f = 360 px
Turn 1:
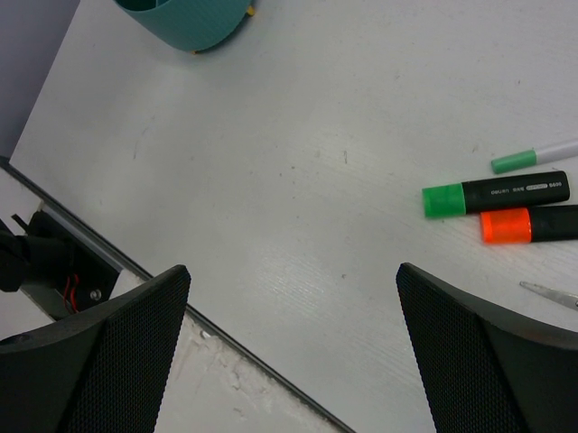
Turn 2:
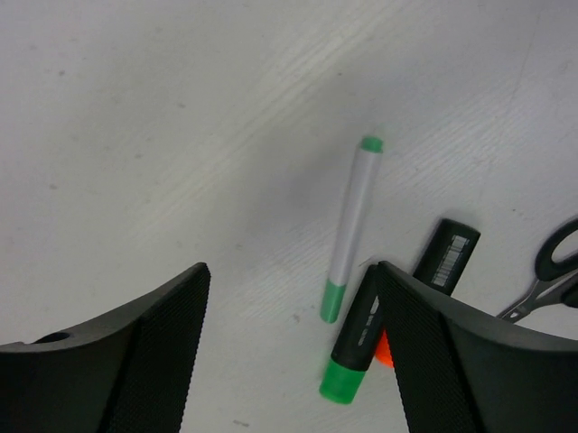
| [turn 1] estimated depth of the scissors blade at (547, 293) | 10.5 inches |
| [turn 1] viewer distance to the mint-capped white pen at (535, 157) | 11.0 inches |
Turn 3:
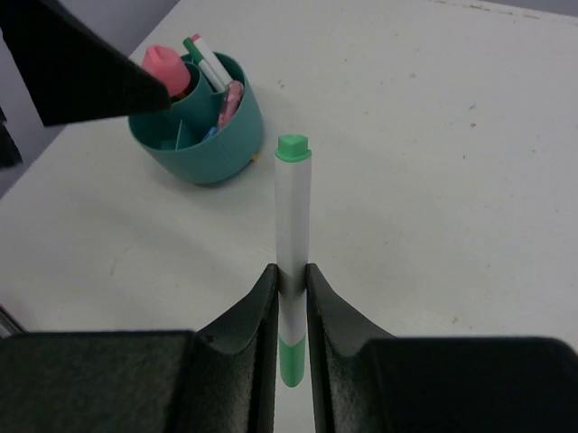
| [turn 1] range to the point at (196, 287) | 15.5 inches |
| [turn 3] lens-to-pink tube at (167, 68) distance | 13.6 inches |
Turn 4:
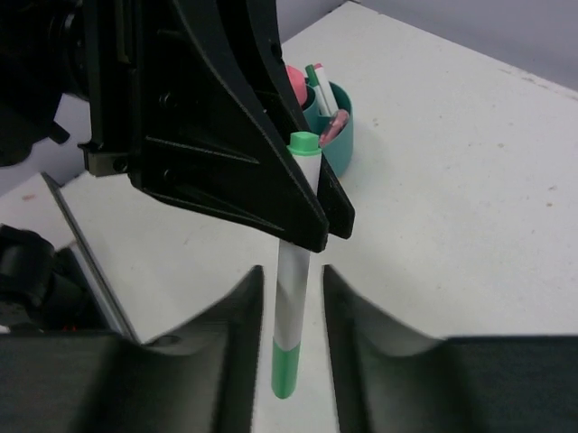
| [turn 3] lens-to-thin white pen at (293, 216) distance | 5.0 inches |
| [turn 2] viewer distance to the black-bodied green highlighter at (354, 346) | 9.2 inches |
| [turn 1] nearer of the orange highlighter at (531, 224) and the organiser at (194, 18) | the orange highlighter |
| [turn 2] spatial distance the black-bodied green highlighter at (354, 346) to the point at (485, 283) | 3.7 inches |
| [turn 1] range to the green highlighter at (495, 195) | 10.9 inches |
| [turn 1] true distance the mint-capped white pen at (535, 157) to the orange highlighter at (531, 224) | 2.2 inches |
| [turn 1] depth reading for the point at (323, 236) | 13.5 inches |
